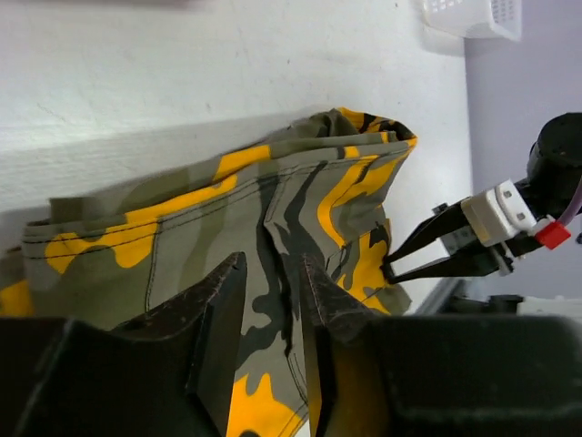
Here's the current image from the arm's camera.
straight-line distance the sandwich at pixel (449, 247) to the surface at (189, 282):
Sandwich not visible
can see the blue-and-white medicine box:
No
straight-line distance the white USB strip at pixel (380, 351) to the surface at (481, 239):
Not found
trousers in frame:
Yes
